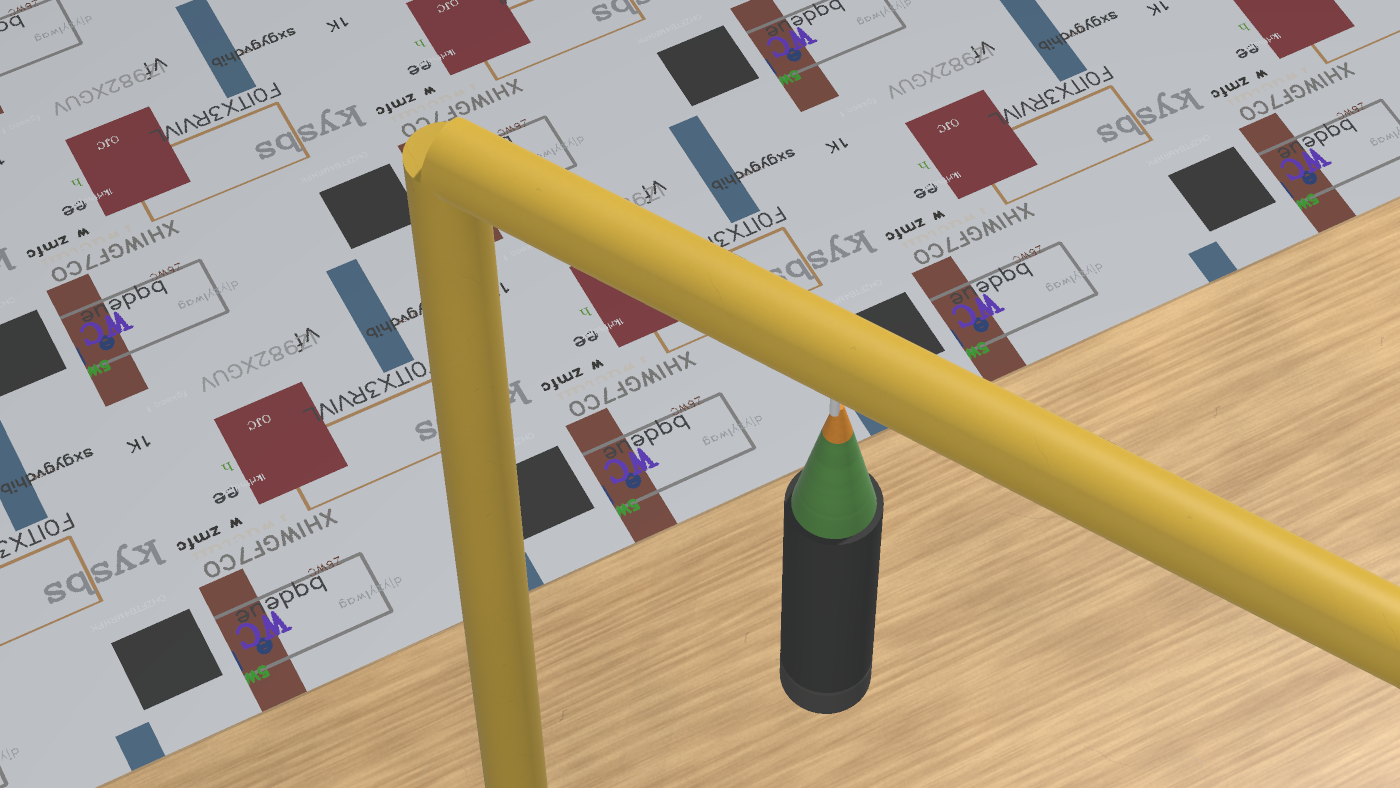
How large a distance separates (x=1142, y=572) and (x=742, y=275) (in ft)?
1.74

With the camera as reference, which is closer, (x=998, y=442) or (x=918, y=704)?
(x=998, y=442)

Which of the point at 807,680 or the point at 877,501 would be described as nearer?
the point at 877,501

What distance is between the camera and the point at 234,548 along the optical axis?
1.98m

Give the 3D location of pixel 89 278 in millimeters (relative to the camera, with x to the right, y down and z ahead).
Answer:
(-372, -70, 2087)

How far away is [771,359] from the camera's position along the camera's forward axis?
0.50m

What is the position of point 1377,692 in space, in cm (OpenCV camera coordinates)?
(19.6, 8.6, 99.1)

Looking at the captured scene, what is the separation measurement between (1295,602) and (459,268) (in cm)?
14.5

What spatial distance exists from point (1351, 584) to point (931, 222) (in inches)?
64.43

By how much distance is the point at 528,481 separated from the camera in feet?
6.58

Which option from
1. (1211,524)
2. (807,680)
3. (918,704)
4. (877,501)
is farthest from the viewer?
(918,704)

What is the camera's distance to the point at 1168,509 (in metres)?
0.48

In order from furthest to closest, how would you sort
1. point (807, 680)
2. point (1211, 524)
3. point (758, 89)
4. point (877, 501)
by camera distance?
point (758, 89) → point (807, 680) → point (877, 501) → point (1211, 524)

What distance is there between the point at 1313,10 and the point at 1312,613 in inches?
69.64

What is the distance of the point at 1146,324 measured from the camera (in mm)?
1062

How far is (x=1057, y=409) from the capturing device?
104.5cm

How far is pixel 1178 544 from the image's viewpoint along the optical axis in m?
0.48

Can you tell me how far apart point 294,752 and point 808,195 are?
3.842ft

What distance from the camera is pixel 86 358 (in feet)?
6.74

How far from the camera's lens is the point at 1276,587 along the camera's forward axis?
0.48 meters

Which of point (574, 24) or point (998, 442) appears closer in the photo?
point (998, 442)

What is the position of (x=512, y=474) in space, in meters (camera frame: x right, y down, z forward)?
(-0.033, 0.014, 0.598)

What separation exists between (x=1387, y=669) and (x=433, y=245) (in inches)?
6.37
